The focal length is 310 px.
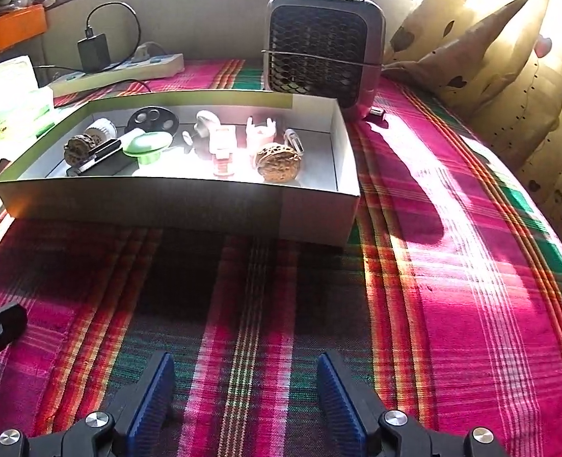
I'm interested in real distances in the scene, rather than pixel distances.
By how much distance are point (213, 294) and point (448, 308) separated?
0.124 metres

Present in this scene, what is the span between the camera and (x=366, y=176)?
233 mm

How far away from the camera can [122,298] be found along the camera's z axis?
13.7 cm

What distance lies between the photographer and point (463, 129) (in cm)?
37.0

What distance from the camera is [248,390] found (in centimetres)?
11.1

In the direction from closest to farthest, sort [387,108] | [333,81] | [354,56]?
[354,56], [333,81], [387,108]

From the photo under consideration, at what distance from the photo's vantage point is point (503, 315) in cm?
14.7

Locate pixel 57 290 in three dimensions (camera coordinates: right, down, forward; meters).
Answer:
(-0.121, 0.030, 0.136)

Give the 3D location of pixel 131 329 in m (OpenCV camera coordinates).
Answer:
(-0.068, 0.045, 0.126)

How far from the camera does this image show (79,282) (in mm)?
142

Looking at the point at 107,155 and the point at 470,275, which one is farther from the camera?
the point at 107,155

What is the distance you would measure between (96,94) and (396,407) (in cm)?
53.0

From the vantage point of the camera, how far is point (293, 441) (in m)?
0.097

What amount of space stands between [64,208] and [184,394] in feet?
0.465

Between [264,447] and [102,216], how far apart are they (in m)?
0.157

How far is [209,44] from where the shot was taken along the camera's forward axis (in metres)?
0.549

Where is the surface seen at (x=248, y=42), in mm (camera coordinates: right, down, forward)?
(-51, -375, 546)

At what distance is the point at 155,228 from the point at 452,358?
0.578ft

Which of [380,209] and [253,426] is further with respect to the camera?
[380,209]

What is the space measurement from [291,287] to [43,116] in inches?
13.98

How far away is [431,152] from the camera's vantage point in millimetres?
287

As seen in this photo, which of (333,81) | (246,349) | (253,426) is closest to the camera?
(253,426)

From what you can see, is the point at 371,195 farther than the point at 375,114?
No
